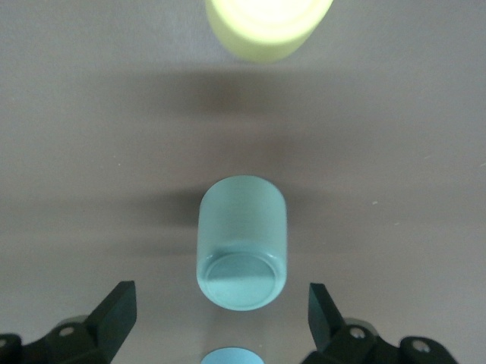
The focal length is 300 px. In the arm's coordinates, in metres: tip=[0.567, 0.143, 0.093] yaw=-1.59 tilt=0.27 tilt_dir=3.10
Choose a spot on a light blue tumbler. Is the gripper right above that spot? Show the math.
Light blue tumbler: pixel (241, 231)
Going straight down, the gripper lands at: (226, 271)
Gap right in the picture ≈ 0.010 m
Gap up in the picture ≈ 0.020 m
Picture right, in the arm's axes = (cos(yaw), sin(yaw)) = (cos(-1.59), sin(-1.59)) = (-0.019, -1.000)
Picture up, in the arm's axes = (-sin(yaw), cos(yaw)) = (1.000, -0.019)
Move = gap right × picture right + gap up × picture up = 0.010 × (-0.019, -1.000) + 0.020 × (1.000, -0.019) = (0.020, -0.010) m
New position = tip + move = (0.567, 0.143) + (0.020, -0.010) = (0.587, 0.133) m
Distance to move = √(0.020² + (-0.010)²) = 0.022 m
Lined up (within 0.02 m)? 0.022 ≥ 0.02, so no
